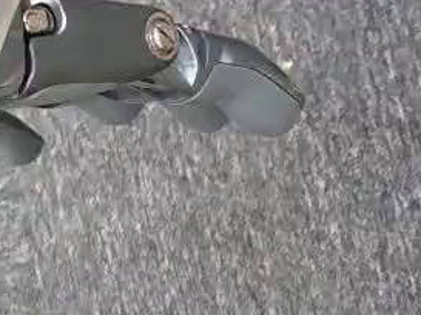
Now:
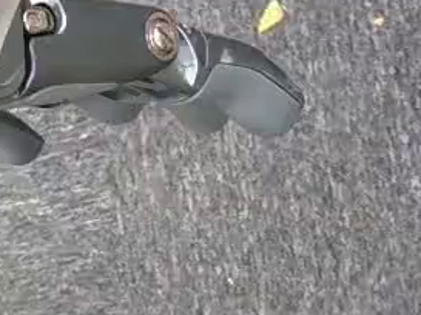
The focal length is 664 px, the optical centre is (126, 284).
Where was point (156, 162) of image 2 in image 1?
[73, 213]
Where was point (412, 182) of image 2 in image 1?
[331, 229]
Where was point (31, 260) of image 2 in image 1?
out of view
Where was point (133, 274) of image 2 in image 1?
out of view
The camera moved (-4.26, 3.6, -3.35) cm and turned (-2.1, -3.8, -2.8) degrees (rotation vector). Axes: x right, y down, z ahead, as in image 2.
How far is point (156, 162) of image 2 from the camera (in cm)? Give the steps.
Same point in image 1: (73, 213)
Lens distortion: small
Corrected for the turn = (73, 213) rotated by (2.1, 3.8, 2.8) degrees = (121, 187)
Disparity in x = 121 - 156 = -35 px
Pixels from centre = 121 - 126 = -5 px
Depth = (focal length * move right - pixels from centre * move ahead) / disparity = (664 * (-4.26) - (-5) * (-3.35)) / (-35) = (-2828.64 - 16.75) / (-35) = -2845.39 / (-35) = 81.3 cm
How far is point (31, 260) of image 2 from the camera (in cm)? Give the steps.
Same point in image 1: out of view, so can't triangulate
Estimated depth ~ 90.4 cm
